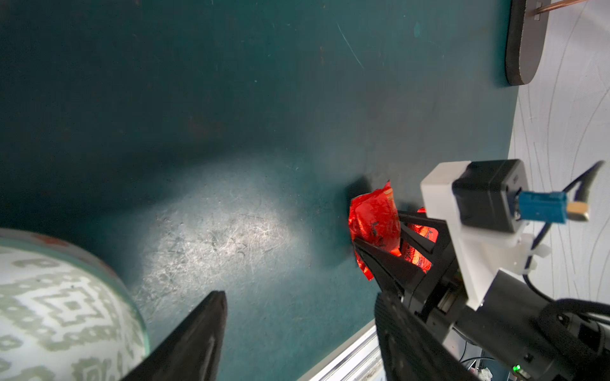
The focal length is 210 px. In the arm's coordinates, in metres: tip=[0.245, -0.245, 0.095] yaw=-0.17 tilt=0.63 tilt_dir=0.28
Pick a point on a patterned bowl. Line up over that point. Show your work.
Patterned bowl: at (73, 328)
Spot straight below the gripper: (240, 234)
Gap right in the picture ≈ -0.093 m
Gap up in the picture ≈ -0.020 m
Picture right, in the arm's axes = (cos(yaw), sin(yaw)) = (cos(-0.17), sin(-0.17)) = (0.986, -0.169)
Picture up, in the arm's axes = (-sin(yaw), cos(yaw)) = (0.169, 0.986)
Move = gap right · picture right + gap up · picture up = -0.093 · (0.986, -0.169) + (-0.020) · (0.169, 0.986) = (-0.095, -0.004) m
New position = tip + move = (0.245, -0.245) + (-0.095, -0.004) = (0.150, -0.249) m
Distance to move = √((-0.095)² + (-0.004)²) = 0.095 m
Lined up before moving (within 0.02 m)? 0.095 ≥ 0.02, so no
